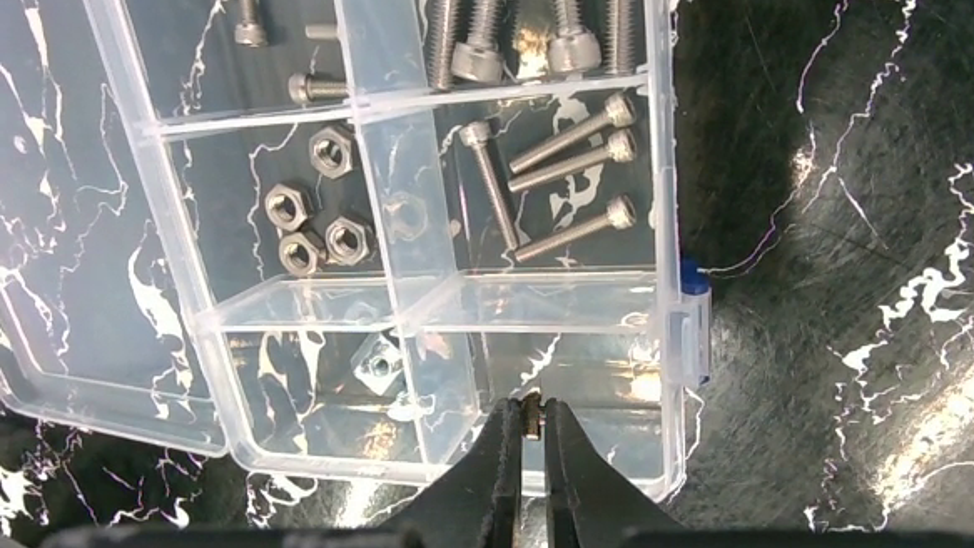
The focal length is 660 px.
Query: In a mirror-image copy of this photo, is the small nut at pixel (288, 208) to the left or right of the round-headed screw at pixel (618, 112)?
Result: Right.
Query: Which side of the small nut at pixel (288, 208), right or left as the camera sees it, would you poke so that it slides closer to the round-headed screw at pixel (618, 112)?
Result: Left.
Query: If a horizontal line sweeps up the photo from its bottom edge, which would it touch first, the round-headed screw at pixel (618, 112) or the small nut at pixel (288, 208)?
Result: The small nut.
